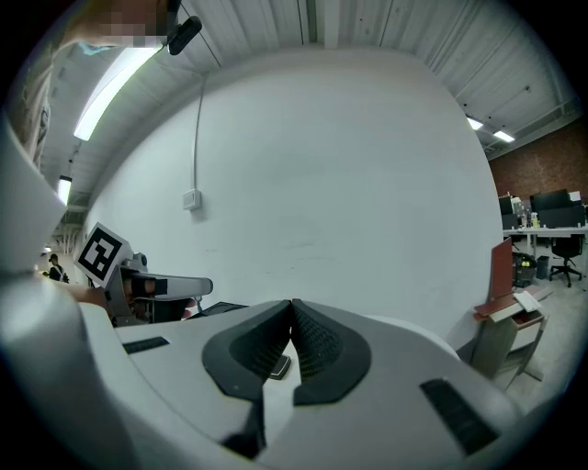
Query: Find the distance between point (357,148) and the camera. [metres]
Result: 0.523 m.
Query: Find the distance between point (353,335) and the camera. [metres]
Result: 0.057 m.
Query: Find the distance between point (265,307) and the camera. [metres]
Result: 0.094 m.
Query: Find the distance between point (365,195) and the camera. [metres]
Result: 0.519 m.
Query: Find the distance between point (242,200) and the camera. [metres]
Result: 0.580 m.
Query: Find the distance between point (200,129) and the camera. [metres]
Result: 0.624 m.
